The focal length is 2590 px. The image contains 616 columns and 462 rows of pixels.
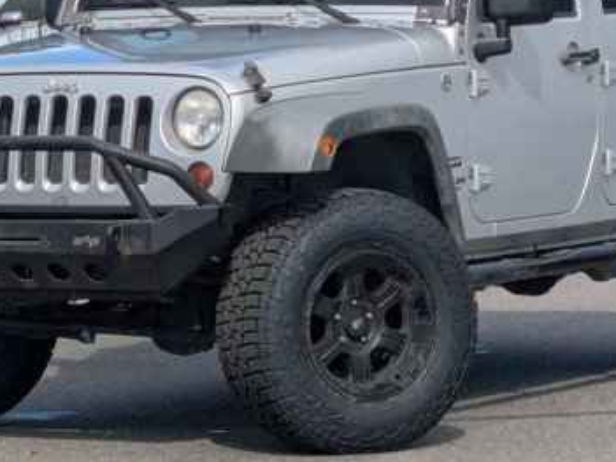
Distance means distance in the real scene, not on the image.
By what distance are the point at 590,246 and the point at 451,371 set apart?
1.54m

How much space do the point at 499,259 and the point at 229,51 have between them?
151 centimetres

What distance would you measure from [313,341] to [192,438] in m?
0.98

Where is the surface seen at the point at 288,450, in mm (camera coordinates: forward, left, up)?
(8846, 66, -748)

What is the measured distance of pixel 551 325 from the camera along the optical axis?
1274 cm

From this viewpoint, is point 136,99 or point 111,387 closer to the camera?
point 136,99

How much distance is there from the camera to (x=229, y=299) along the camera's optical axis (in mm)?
8426

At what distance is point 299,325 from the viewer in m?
8.40

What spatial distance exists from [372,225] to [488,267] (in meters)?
1.06

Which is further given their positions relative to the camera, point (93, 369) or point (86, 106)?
point (93, 369)

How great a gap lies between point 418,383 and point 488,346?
330 cm

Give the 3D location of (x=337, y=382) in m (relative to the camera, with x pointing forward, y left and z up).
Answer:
(8.58, -0.10, -0.50)

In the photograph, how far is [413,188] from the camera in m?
9.38

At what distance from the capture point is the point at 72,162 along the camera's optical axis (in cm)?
860

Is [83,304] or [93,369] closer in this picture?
[83,304]

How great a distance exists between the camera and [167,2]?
9.91 meters

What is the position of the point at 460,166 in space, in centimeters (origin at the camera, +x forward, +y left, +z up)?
(937, -55, 24)

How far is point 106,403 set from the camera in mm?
10476

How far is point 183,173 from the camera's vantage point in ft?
27.5

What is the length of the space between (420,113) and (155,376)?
105 inches

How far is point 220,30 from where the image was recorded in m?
9.46
